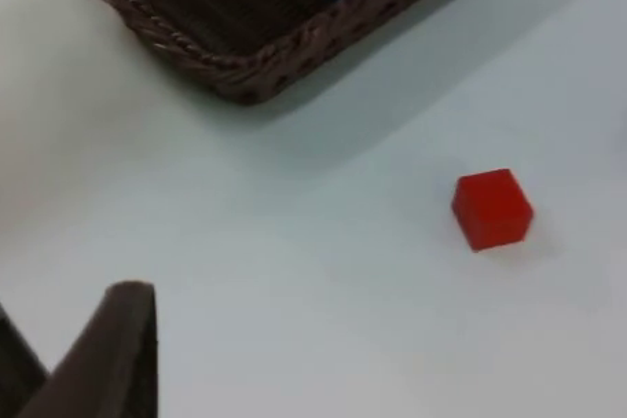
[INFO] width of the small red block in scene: 4 cm
